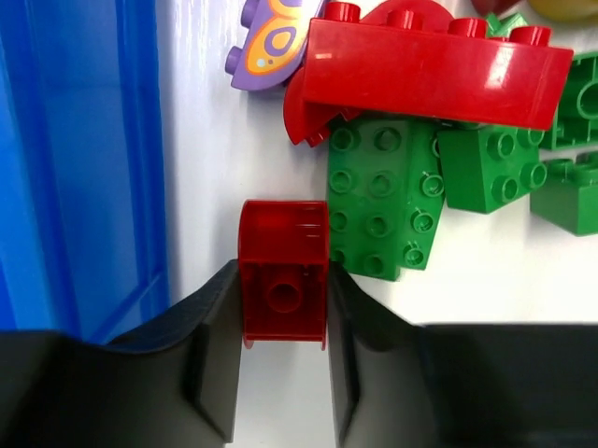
If the picture were gradually cropped from its left side, which of the green brick seen at [385, 181] or the red lego seen at [283, 233] would survive longer?

the green brick

If the bright blue plastic tray seen at [84, 274] were nudged away from the picture's centre line, which way would it travel, right or left?

left

If someone meant to list the green brick seen at [385, 181] and the red lego seen at [283, 233] from left to right but mistakenly went right to left, which would they name first, the red lego seen at [283, 233] or the green brick seen at [385, 181]?

the green brick

